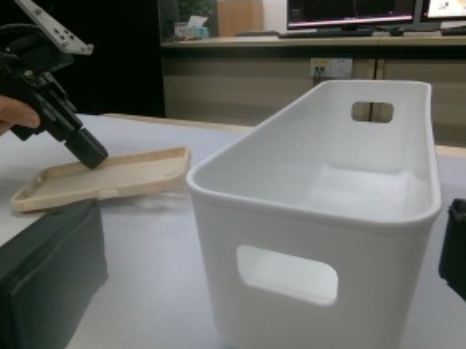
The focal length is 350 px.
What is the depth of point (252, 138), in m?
0.204
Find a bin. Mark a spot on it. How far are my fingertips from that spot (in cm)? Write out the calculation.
Where the fingertips would meet: at (267, 206), depth ≈ 11.2 cm
Bin: at (333, 228), depth ≈ 11.7 cm
Ahead = object depth − fingertip depth = 11.7 − 11.2 = 0.5 cm
Right of the fingertips ≈ 2.3 cm
Down from the fingertips ≈ 0.7 cm
Total distance = √(ahead² + right² + down²) = √(0.5² + 2.3² + 0.7²) = 2.5 cm
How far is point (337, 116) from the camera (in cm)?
36.6
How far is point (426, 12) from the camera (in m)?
1.499
